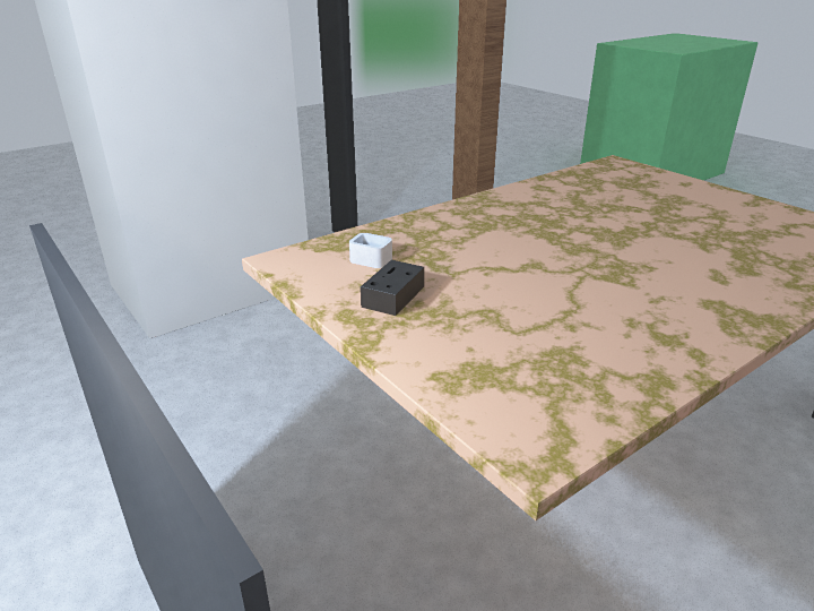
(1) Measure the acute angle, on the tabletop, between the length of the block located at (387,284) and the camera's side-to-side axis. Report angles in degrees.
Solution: 64 degrees
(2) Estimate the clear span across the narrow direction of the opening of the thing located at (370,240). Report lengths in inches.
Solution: 1.8 in
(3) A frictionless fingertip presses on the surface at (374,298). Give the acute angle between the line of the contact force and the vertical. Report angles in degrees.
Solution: 90 degrees
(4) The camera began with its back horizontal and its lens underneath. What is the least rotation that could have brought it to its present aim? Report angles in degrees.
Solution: 60 degrees
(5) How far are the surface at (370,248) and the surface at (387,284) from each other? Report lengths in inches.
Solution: 6.6 in
